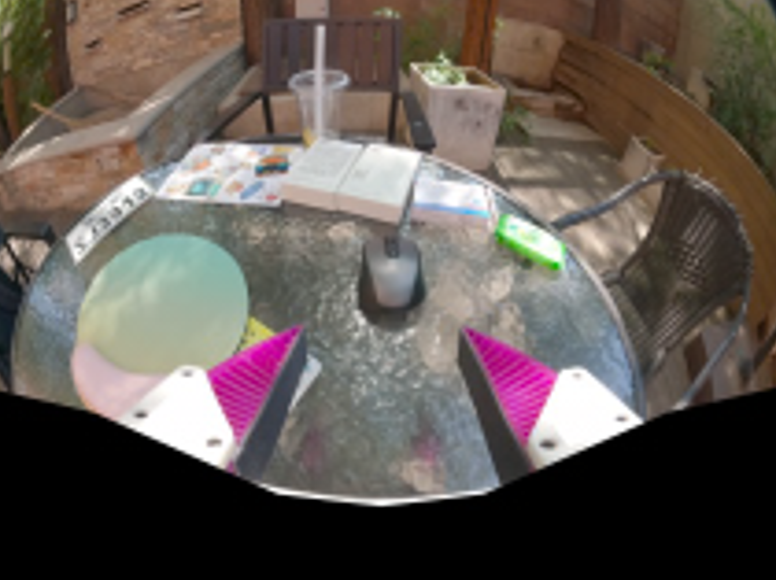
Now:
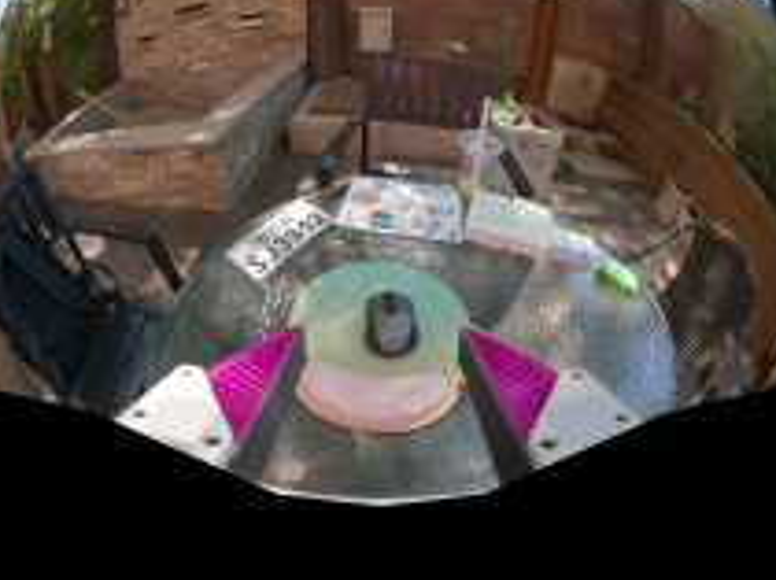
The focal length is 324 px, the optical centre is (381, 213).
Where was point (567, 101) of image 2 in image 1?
[519, 64]
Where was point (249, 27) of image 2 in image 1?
[186, 19]
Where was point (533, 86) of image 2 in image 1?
[473, 46]
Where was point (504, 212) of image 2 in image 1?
[344, 162]
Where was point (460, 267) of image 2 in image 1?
[264, 237]
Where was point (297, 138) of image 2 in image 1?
hidden
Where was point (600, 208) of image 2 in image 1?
[557, 171]
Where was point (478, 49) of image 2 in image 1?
[418, 17]
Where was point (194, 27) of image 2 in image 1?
[135, 26]
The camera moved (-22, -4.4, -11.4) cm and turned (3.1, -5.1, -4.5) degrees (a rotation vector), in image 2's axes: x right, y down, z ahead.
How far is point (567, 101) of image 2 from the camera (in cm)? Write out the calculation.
Match in image 1: (519, 64)
Lens distortion: too large to triangulate
Estimated depth: about 300.7 cm
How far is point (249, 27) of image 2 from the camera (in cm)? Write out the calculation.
Match in image 1: (186, 19)
Lens distortion: too large to triangulate
Estimated depth: about 265.3 cm
